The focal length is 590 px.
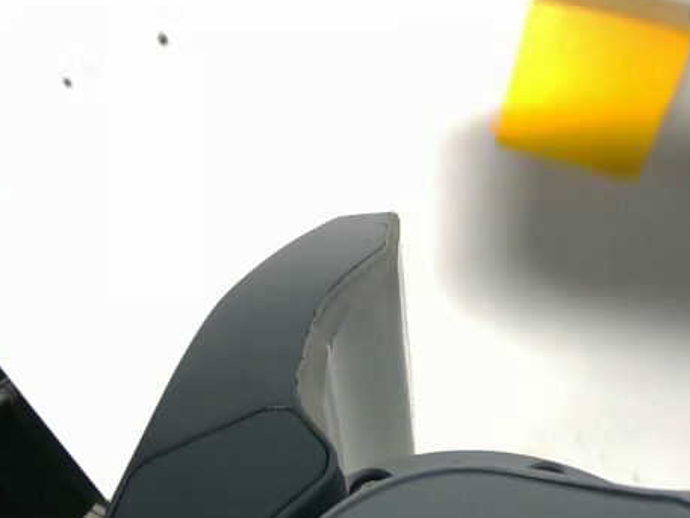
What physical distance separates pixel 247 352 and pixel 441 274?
167 millimetres

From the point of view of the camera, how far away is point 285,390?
78 millimetres

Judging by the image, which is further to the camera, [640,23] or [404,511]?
[640,23]

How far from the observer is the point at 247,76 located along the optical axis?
229mm

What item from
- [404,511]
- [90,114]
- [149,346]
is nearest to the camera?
[404,511]

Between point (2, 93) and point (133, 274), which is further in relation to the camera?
point (133, 274)

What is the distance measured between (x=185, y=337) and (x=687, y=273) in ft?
0.812

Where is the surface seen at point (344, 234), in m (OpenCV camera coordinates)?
(0.000, -0.005, 0.109)

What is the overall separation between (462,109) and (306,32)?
0.061 meters

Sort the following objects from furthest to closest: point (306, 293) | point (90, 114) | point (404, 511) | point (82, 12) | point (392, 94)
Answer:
point (90, 114) > point (82, 12) > point (392, 94) > point (306, 293) > point (404, 511)

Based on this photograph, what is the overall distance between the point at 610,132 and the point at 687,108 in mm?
49

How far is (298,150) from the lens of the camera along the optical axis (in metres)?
0.238

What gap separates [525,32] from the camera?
14.5cm

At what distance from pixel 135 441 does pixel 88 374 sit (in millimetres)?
59

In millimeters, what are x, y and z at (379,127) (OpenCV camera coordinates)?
(13, -48, 219)

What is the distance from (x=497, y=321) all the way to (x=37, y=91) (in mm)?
226

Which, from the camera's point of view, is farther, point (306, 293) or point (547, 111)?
point (547, 111)

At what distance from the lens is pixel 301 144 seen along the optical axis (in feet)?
0.773

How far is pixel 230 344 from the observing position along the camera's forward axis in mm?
88

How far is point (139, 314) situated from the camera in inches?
13.10

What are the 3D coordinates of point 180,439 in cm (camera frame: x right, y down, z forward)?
(-2.0, 2.3, 7.5)

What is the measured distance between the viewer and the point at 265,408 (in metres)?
0.077

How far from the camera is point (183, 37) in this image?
0.231 metres
